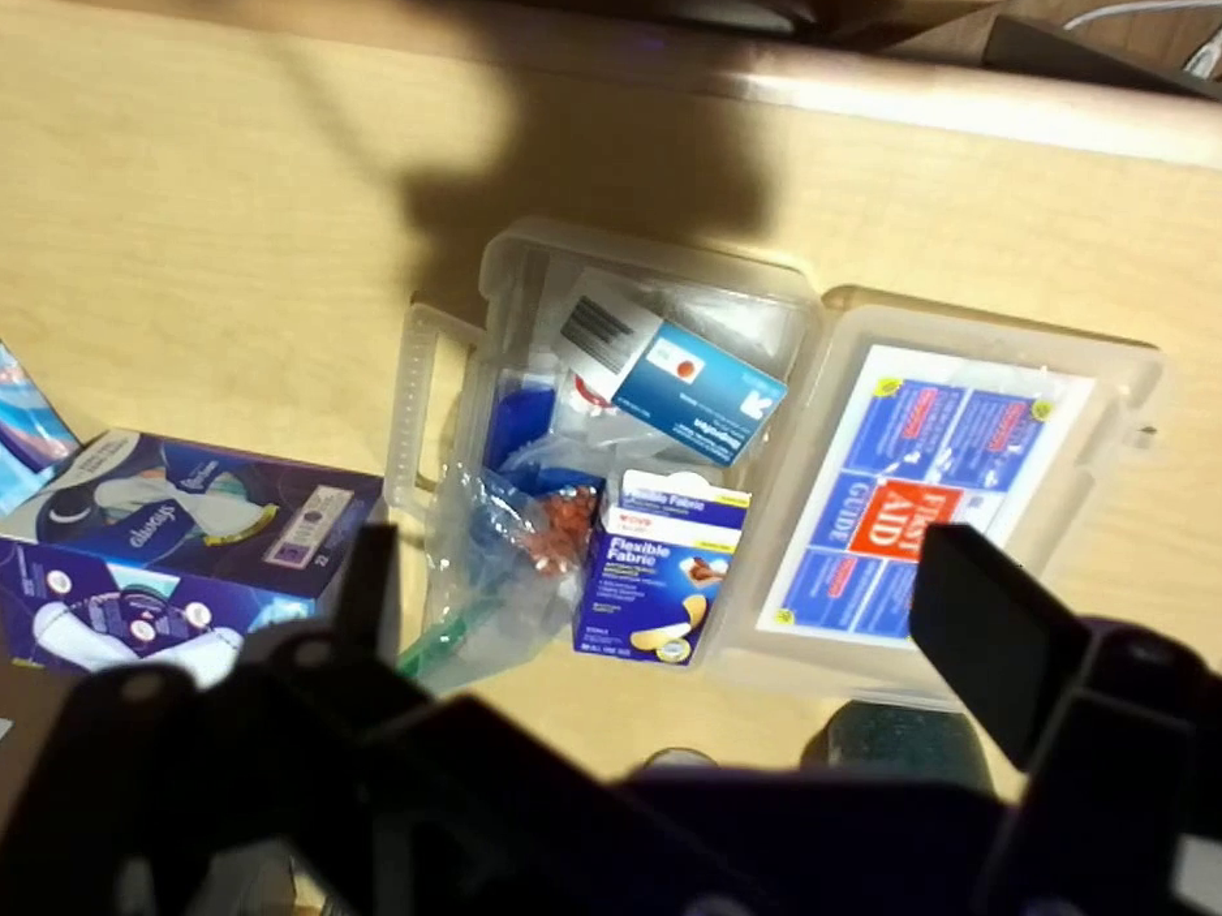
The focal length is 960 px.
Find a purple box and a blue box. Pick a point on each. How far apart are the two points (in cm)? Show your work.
Purple box: pixel (194, 512), depth ≈ 57.3 cm
Blue box: pixel (655, 585), depth ≈ 54.8 cm
Offset across the image ≈ 27.5 cm
Depth offset = 57.3 - 54.8 = 2.5 cm
Total distance = √(offset across the image² + depth offset²) = √(27.5² + 2.5²) = 27.6 cm
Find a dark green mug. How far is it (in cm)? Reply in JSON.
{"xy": [902, 740], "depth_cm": 61.2}
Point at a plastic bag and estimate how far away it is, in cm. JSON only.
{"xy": [500, 576], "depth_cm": 55.3}
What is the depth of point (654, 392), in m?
0.482
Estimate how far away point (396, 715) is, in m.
0.099
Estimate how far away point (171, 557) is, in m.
0.534
